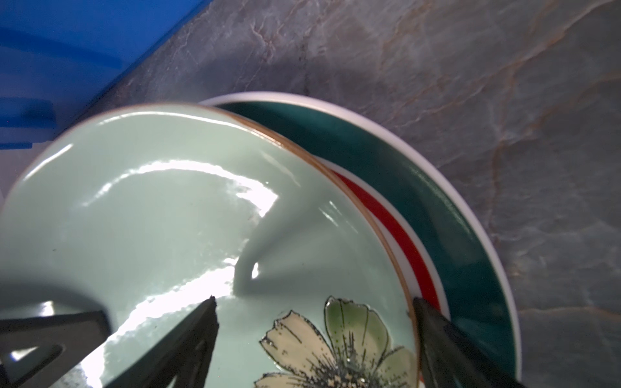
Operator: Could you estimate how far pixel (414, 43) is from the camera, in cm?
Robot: It's about 8.7 cm away.
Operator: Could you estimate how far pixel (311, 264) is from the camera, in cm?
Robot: It's about 9.2 cm away.
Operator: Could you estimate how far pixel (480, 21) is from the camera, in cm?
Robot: It's about 7.7 cm away.
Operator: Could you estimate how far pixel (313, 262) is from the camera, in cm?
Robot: It's about 9.1 cm away.
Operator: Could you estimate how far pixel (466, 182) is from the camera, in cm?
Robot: It's about 8.6 cm away.
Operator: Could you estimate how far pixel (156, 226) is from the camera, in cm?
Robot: It's about 9.8 cm away.
